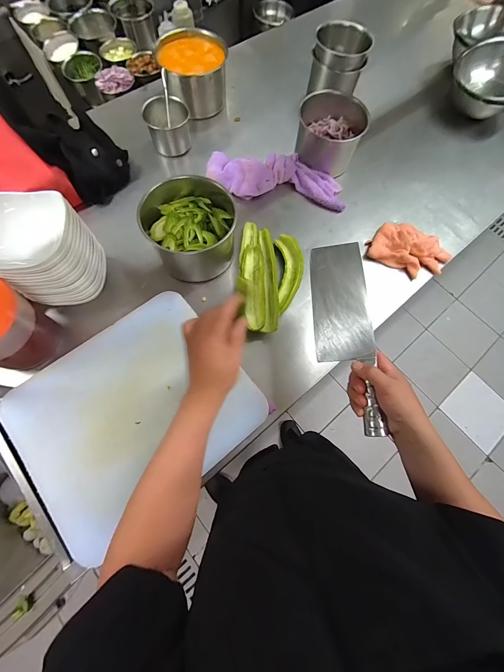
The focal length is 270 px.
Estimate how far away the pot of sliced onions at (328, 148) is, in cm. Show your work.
Edges: (344, 94), (312, 169)
Real span ≈ 21.6 cm
Span in pixels = √((344 - 312)² + (169 - 94)²) = 82 px
Distance from the camera = focal length · real span / span in pixels = 270 · 21.6 / 82 = 71.1 cm
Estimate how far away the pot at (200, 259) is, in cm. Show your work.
Edges: (188, 175), (188, 283)
Real span ≈ 24.6 cm
Span in pixels = 283 - 175 = 108 px
Distance from the camera = focal length · real span / span in pixels = 270 · 24.6 / 108 = 61.5 cm
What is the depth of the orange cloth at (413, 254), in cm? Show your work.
Edges: (378, 228), (448, 262)
Real span ≈ 19.2 cm
Span in pixels = √((448 - 378)² + (262 - 228)²) = 78 px
Distance from the camera = focal length · real span / span in pixels = 270 · 19.2 / 78 = 66.5 cm
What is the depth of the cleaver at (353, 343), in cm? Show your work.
Edges: (341, 243), (370, 437)
Real span ≈ 31.5 cm
Span in pixels = √((370 - 341)² + (437 - 243)²) = 196 px
Distance from the camera = focal length · real span / span in pixels = 270 · 31.5 / 196 = 43.4 cm
